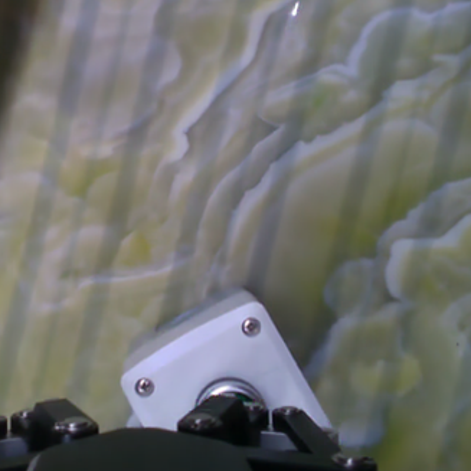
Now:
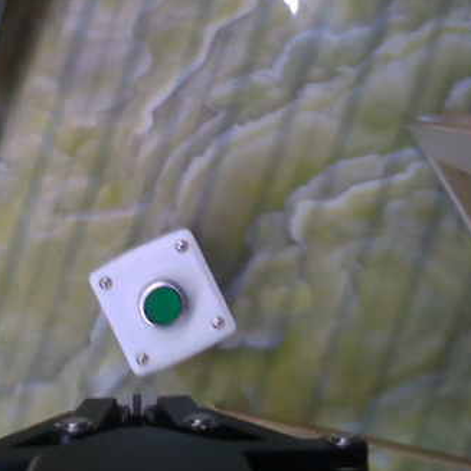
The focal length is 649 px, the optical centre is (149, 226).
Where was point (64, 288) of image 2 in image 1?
[81, 378]
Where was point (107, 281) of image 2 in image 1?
[146, 384]
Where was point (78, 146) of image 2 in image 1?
[90, 183]
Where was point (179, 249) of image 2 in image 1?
[247, 332]
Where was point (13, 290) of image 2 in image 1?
[13, 384]
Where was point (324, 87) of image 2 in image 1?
[418, 84]
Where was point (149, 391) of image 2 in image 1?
out of view
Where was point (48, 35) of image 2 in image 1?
[40, 39]
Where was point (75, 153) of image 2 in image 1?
[86, 193]
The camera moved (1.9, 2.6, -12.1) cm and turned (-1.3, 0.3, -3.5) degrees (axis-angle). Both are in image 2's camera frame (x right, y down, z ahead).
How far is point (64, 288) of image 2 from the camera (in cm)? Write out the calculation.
In image 1: (81, 378)
Lens distortion: small
Without the rotation = (81, 378) rotated by (1.3, -0.3, 3.5) degrees = (69, 358)
Disparity in y = 358 - 288 = 70 px
Pixels from centre = 358 - 226 = 132 px
Depth = (focal length · move down - pixels from centre · move ahead) / disparity = (649 · 2.6 - 132 · (-12.1)) / 70 = (1687.4 - (-1597.2)) / 70 = 3284.6 / 70 = 46.9 cm
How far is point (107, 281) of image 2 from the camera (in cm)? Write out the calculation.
In image 1: (146, 384)
Lens distortion: small
Without the rotation = (146, 384) rotated by (1.3, -0.3, 3.5) degrees = (133, 368)
Disparity in y = 368 - 281 = 87 px
Pixels from centre = 368 - 226 = 142 px
Depth = (focal length · move down - pixels from centre · move ahead) / disparity = (649 · 2.6 - 142 · (-12.1)) / 87 = (1687.4 - (-1718.2)) / 87 = 3405.6 / 87 = 39.1 cm
